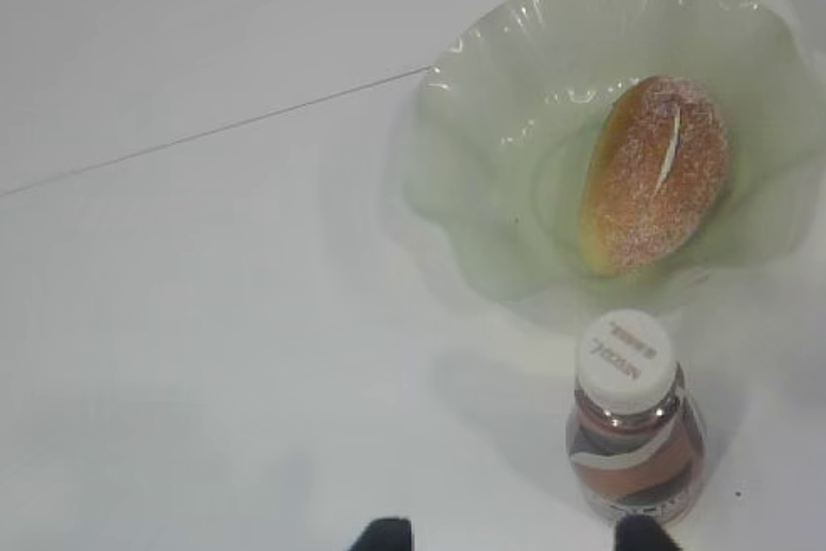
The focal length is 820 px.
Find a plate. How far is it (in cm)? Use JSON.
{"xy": [514, 101], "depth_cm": 48.6}
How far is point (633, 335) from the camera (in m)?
0.260
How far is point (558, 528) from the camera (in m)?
0.407
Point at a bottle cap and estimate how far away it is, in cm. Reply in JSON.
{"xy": [625, 356], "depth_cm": 25.8}
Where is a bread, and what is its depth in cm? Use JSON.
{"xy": [658, 160], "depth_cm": 40.3}
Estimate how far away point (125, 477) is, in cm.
46.5
